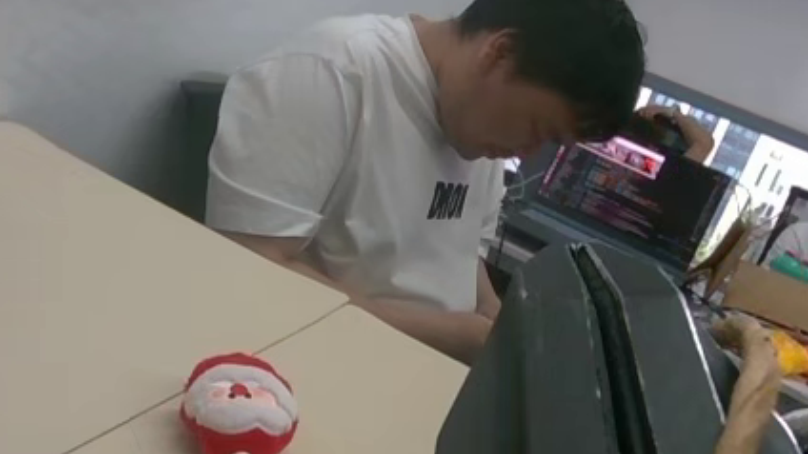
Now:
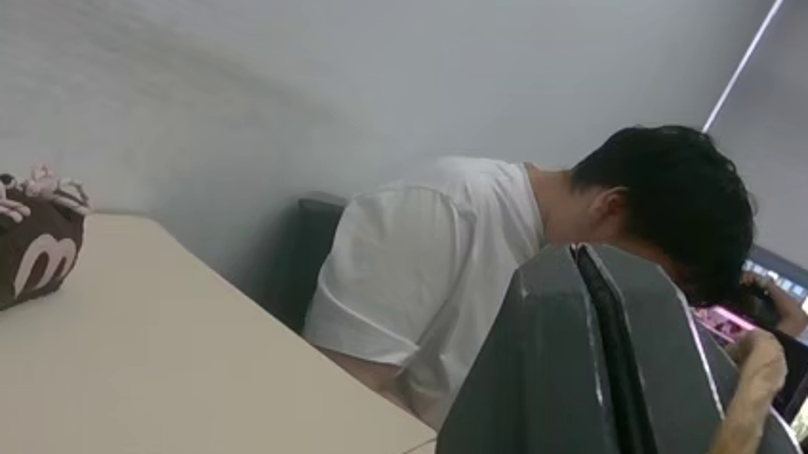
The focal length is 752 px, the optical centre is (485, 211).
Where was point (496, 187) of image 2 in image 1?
[381, 45]
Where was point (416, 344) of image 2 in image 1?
[319, 213]
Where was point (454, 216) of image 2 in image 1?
[339, 80]
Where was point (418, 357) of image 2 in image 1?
[323, 226]
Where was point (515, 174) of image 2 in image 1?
[401, 29]
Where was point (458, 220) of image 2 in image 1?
[343, 83]
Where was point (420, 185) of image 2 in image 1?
[300, 52]
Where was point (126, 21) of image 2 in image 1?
out of view
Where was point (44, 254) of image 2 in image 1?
out of view
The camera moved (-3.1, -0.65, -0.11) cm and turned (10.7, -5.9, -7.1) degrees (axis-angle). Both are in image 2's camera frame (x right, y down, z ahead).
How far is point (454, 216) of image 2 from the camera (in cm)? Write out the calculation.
Same point in image 1: (339, 80)
Lens distortion: small
Without the rotation = (339, 80) rotated by (-10.7, 5.9, 7.1) degrees = (428, 211)
Parallax in x = 428 − 454 = -26 px
Pixels from centre = 428 − 485 = -57 px
Depth = (focal length × move right − pixels from centre × move ahead) / parallax = (752 × (-3.1) − (-57) × (-0.11)) / (-26) = (-2331.2 − 6.27) / (-26) = -2337.47 / (-26) = 89.9 cm
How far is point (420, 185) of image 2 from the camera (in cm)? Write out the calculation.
Same point in image 1: (300, 52)
Lens distortion: small
Without the rotation = (300, 52) rotated by (-10.7, 5.9, 7.1) degrees = (395, 180)
Parallax in x = 395 − 420 = -25 px
Pixels from centre = 395 − 485 = -90 px
Depth = (focal length × move right − pixels from centre × move ahead) / parallax = (752 × (-3.1) − (-90) × (-0.11)) / (-25) = (-2331.2 − 9.9) / (-25) = -2341.1 / (-25) = 93.6 cm
